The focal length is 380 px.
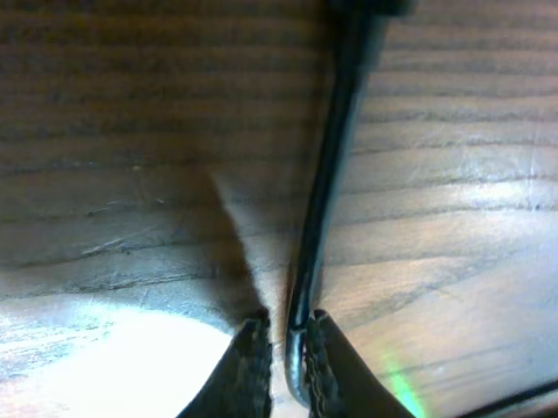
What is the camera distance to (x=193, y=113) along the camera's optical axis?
59mm

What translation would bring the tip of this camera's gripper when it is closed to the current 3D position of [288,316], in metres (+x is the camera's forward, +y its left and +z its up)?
(0.001, -0.005, 0.007)

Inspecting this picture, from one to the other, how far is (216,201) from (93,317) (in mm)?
38

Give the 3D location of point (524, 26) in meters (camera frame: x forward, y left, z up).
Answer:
(0.069, -0.045, 0.033)

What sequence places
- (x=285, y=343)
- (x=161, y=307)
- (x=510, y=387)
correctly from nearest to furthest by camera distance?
(x=161, y=307)
(x=285, y=343)
(x=510, y=387)

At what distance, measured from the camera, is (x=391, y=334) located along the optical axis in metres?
0.12

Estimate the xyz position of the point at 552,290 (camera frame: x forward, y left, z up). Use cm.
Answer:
(14.3, -10.3, -3.1)

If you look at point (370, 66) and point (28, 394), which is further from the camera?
point (28, 394)

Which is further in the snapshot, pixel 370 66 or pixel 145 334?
pixel 145 334

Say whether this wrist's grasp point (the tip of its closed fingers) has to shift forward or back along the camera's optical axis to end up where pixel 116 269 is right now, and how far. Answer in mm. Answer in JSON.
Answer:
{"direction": "back", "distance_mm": 22}

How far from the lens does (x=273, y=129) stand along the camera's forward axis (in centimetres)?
6.4

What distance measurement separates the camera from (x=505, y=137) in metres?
0.08

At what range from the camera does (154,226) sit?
0.07m

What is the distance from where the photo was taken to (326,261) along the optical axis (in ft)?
0.29

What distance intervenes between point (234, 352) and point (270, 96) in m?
0.05

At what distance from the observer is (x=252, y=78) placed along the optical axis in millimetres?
58

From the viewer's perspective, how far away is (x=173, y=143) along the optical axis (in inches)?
2.38

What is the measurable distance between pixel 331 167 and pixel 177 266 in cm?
3.7

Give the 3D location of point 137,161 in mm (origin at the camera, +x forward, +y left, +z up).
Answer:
(61, 23, 8)

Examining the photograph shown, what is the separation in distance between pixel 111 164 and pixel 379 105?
47 millimetres

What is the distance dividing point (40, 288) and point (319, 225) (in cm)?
5.6

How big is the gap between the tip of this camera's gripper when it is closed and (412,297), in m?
0.04

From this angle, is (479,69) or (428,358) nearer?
(479,69)

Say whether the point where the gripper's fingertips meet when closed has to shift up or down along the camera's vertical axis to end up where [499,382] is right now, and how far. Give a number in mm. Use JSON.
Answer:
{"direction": "down", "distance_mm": 54}

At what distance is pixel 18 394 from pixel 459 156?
115 mm

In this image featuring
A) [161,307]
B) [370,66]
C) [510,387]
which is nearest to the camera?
[370,66]

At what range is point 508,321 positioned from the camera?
0.15 metres
